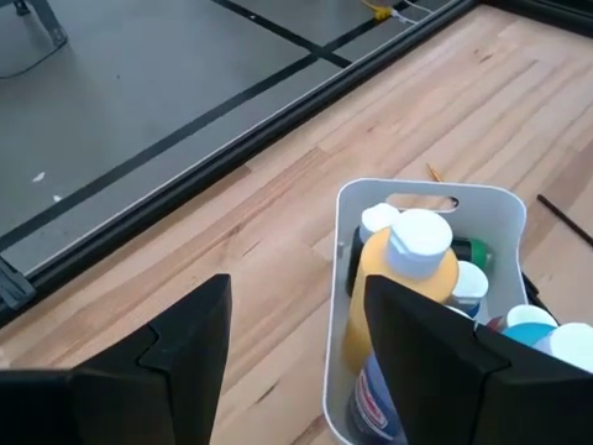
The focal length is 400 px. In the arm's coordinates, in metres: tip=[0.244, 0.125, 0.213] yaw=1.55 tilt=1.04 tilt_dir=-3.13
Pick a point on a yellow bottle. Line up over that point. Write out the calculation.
Yellow bottle: at (407, 255)
Spot straight below the gripper: below the picture
Offset right in the picture ≈ 0.052 m
Offset up in the picture ≈ 0.050 m
Picture right, in the arm's axes = (cos(yaw), sin(yaw)) = (cos(1.55), sin(1.55)) = (0.021, 1.000)
Picture up, in the arm's axes = (-sin(yaw), cos(yaw)) = (-1.000, 0.021)
Move = offset right × picture right + offset up × picture up = 0.052 × (0.021, 1.000) + 0.050 × (-1.000, 0.021) = (-0.049, 0.053) m
New position = tip + move = (0.244, 0.125) + (-0.049, 0.053) = (0.195, 0.178) m
Distance to move = √((-0.049)² + 0.053²) = 0.072 m
Lined up already (within 0.02 m)? 0.072 ≥ 0.02, so no
